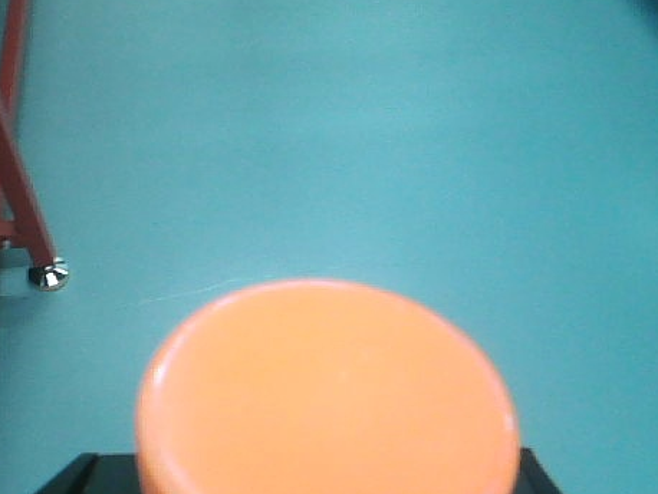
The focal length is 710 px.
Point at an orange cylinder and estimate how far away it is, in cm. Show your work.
Position in the image: (325, 414)
Opposite edges: (140, 475), (516, 475)
Apparent size = 516 − 140 = 376 px
True size ≈ 4.9 cm
Depth = focal length × true size ÷ apparent size = 710 × 4.9 ÷ 376 = 9.3 cm
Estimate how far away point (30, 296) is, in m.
1.386
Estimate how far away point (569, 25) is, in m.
1.975
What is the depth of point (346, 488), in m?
0.090
